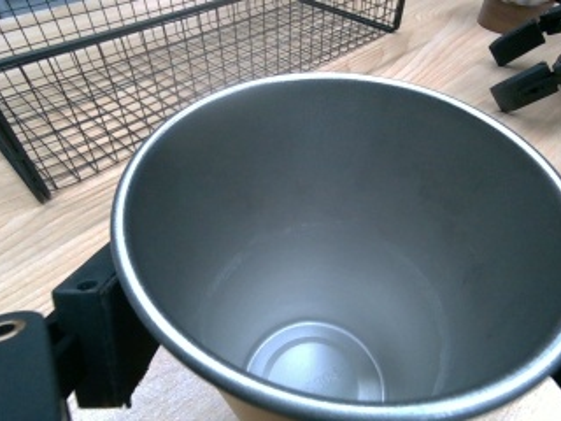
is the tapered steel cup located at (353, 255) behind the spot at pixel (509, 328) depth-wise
yes

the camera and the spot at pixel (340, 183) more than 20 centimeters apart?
no

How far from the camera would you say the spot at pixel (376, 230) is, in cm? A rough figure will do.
11 centimeters

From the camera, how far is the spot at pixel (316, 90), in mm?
89 millimeters

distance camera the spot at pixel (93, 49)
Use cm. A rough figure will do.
38 centimeters

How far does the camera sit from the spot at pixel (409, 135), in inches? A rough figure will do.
4 inches

